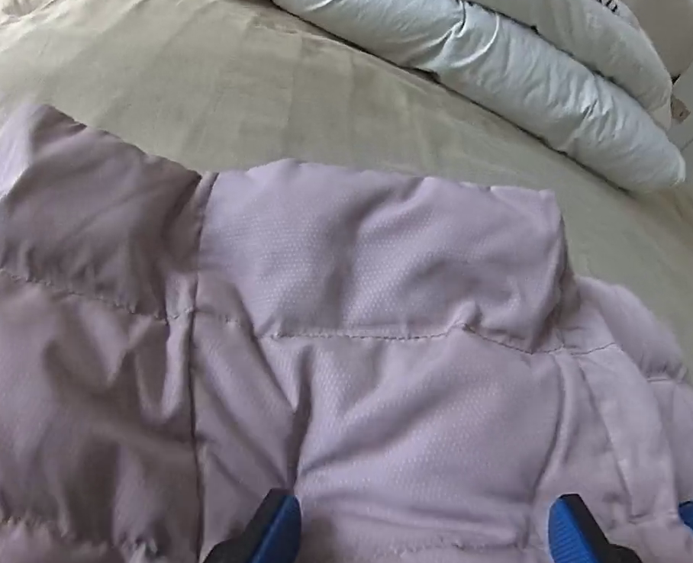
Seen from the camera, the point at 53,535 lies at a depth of 8 centimeters.
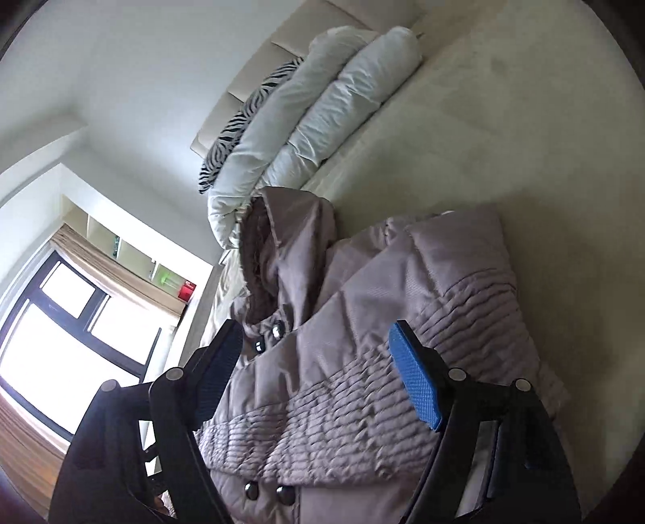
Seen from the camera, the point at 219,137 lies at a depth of 75 centimeters.
